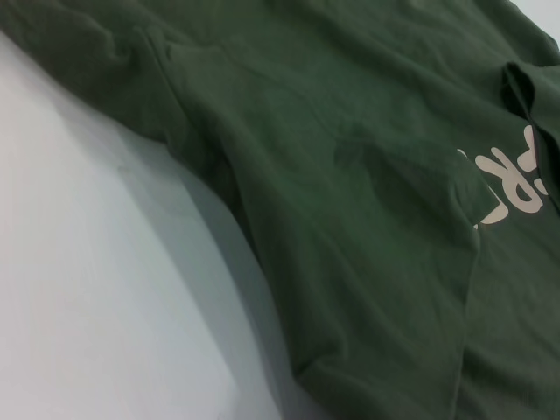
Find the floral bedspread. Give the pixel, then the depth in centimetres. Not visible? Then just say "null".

null

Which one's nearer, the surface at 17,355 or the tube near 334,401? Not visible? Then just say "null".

null

